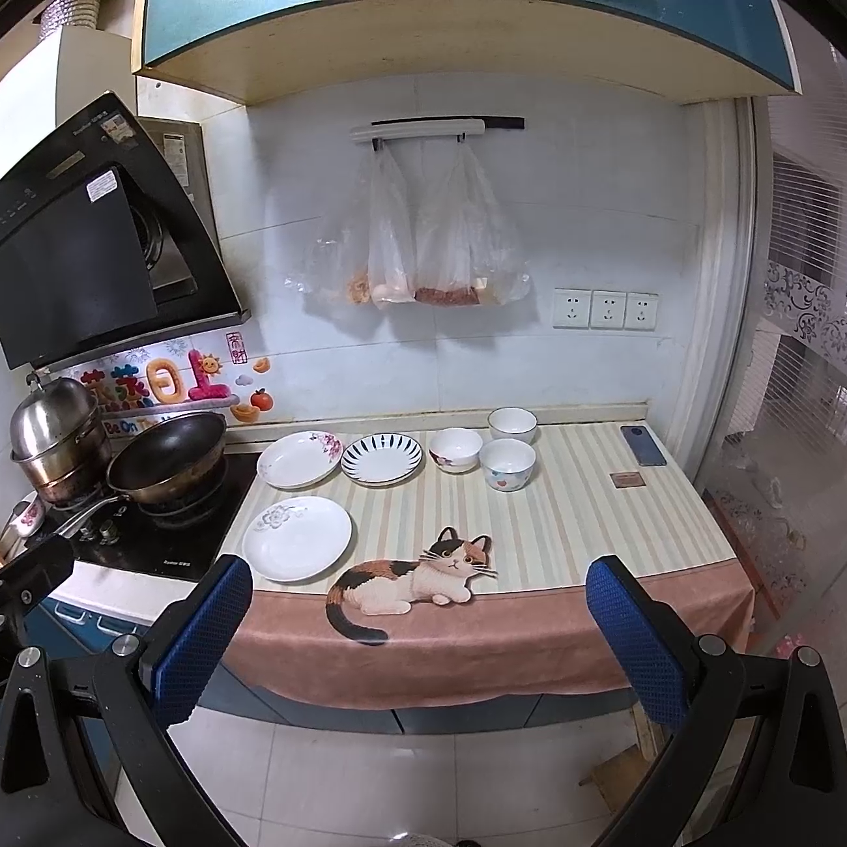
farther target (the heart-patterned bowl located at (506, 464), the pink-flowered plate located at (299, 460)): pink-flowered plate
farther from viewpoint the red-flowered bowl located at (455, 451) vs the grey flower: red-flowered bowl
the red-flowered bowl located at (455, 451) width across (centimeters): 11.6
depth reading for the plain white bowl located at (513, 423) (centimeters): 94.2
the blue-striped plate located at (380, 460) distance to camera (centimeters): 95.7
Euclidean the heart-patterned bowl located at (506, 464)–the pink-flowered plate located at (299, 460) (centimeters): 50.6
